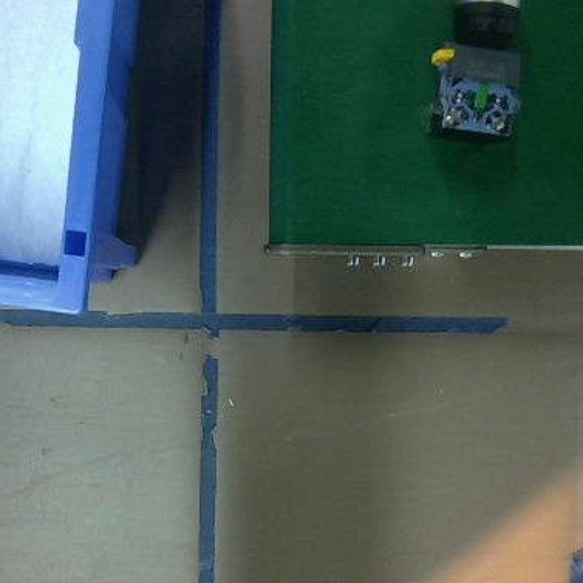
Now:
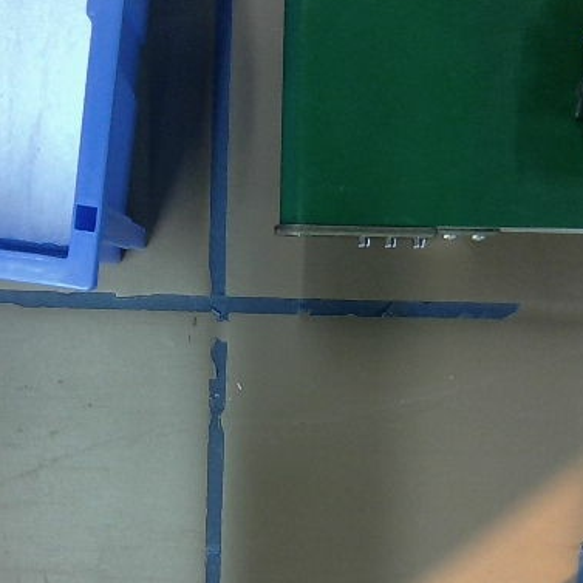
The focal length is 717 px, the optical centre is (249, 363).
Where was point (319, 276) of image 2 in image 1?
[309, 293]
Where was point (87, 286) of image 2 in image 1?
[77, 310]
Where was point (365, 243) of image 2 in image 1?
[354, 261]
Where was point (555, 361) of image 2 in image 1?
[544, 374]
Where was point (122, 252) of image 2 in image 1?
[113, 272]
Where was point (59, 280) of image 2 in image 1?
[49, 304]
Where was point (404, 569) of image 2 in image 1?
[396, 582]
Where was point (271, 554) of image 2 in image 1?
[264, 569]
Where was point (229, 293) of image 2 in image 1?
[220, 310]
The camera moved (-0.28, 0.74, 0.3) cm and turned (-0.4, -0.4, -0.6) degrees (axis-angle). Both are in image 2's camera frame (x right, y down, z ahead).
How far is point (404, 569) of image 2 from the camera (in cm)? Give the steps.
In image 1: (396, 582)
Lens distortion: small
With the camera's turn undone = (396, 582) rotated by (0.4, 0.4, 0.6) degrees = (399, 578)
Shift in y = 578 - 569 = 9 px, too small to triangulate
Depth by eye: about 46.2 cm
